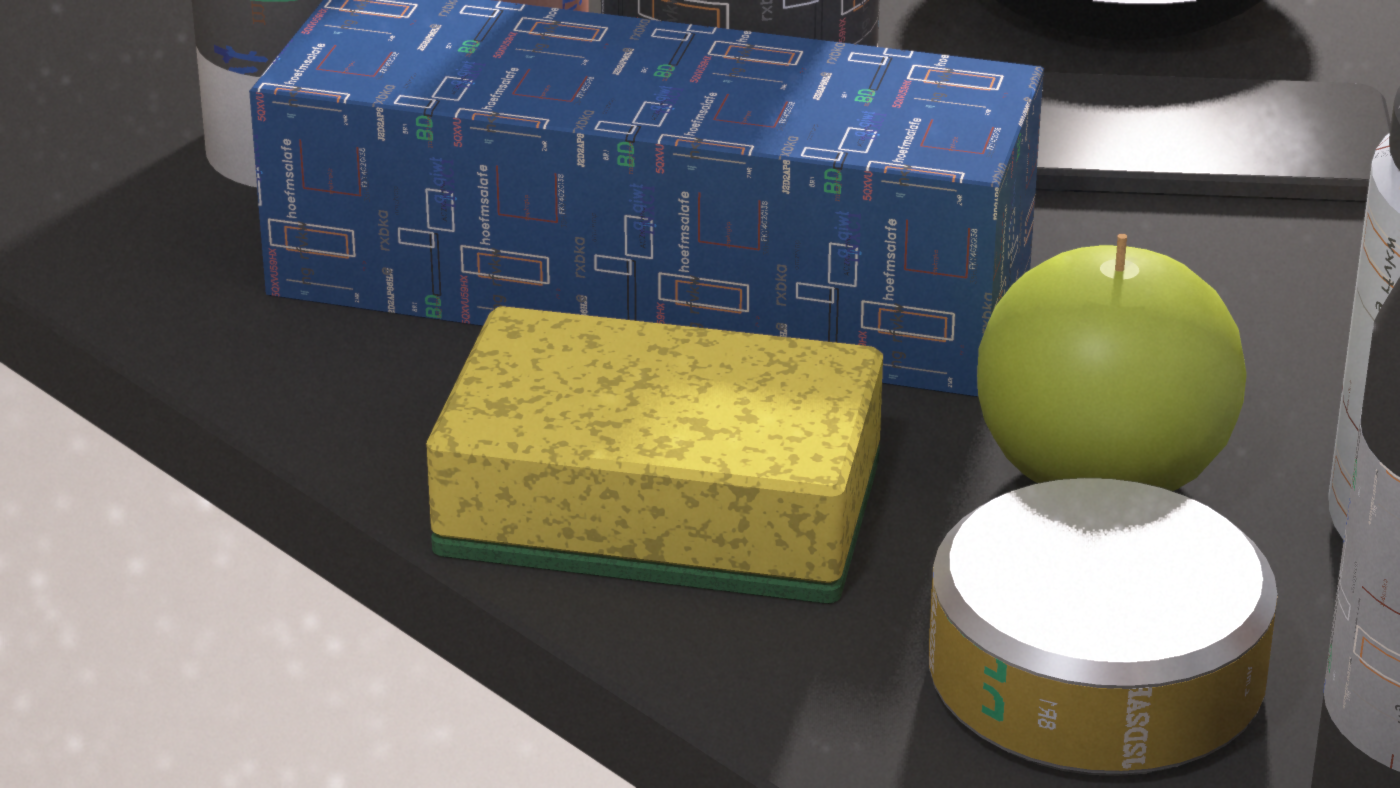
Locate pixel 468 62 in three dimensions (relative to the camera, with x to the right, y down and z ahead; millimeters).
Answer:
(-68, -97, 956)

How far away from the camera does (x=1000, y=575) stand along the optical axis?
80.4 centimetres

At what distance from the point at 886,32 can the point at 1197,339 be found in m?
0.30

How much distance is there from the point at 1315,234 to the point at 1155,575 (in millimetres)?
243

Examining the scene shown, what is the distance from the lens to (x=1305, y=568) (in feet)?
2.84

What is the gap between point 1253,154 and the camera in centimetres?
103.9

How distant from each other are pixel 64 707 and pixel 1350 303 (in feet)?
4.15

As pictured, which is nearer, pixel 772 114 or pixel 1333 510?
pixel 1333 510

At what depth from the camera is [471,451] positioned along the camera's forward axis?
848 millimetres

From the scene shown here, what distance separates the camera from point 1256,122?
3.468 ft

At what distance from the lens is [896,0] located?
1150 mm

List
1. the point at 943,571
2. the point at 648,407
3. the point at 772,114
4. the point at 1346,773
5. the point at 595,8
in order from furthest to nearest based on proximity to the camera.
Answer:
the point at 595,8, the point at 772,114, the point at 648,407, the point at 943,571, the point at 1346,773

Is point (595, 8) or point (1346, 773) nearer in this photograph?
point (1346, 773)

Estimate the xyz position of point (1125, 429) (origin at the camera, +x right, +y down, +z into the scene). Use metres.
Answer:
(0.111, 0.009, 0.851)

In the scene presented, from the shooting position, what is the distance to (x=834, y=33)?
999 millimetres

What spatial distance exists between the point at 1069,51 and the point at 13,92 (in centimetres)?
35.8

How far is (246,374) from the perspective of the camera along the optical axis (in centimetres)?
94.4
